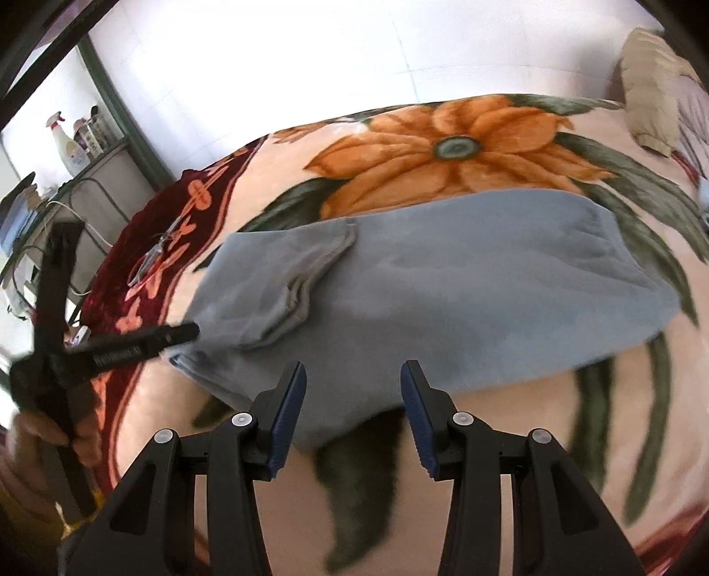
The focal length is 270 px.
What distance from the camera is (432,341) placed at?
163 millimetres

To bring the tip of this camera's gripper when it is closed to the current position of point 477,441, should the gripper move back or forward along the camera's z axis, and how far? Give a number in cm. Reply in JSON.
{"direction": "back", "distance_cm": 6.5}

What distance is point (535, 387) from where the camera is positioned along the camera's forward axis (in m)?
0.131

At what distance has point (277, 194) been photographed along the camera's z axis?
0.437 m

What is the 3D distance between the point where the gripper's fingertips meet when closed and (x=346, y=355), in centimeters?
5.2

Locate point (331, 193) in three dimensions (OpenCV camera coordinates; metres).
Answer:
(-0.035, -0.154, 0.383)

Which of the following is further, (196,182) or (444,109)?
(196,182)

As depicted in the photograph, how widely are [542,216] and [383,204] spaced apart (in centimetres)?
19.1

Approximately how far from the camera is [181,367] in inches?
9.16

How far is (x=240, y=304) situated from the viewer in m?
0.232

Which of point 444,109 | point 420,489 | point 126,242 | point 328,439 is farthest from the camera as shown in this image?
point 126,242

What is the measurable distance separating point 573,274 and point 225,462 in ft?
0.719

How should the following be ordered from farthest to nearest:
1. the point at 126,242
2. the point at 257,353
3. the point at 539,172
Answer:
the point at 126,242 → the point at 539,172 → the point at 257,353

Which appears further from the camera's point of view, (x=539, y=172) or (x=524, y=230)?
(x=539, y=172)

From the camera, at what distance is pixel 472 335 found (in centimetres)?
15.5

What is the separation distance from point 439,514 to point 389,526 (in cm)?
3.1

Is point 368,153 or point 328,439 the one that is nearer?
point 328,439

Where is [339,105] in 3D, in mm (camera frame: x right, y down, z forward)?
(-42, -505, 585)

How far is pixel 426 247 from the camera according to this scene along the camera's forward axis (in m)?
0.219

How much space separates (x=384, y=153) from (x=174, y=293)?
401 mm

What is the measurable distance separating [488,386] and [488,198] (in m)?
0.161

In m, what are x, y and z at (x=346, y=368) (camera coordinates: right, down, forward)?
(-0.006, 0.046, 0.174)

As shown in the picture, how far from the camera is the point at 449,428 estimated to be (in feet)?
0.239

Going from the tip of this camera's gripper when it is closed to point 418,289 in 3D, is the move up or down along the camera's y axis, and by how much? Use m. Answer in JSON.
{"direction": "up", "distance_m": 0.042}

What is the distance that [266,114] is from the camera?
0.608m

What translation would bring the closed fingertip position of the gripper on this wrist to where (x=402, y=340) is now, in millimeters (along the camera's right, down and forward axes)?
(29, -9, 43)

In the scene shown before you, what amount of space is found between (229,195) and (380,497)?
1.845ft
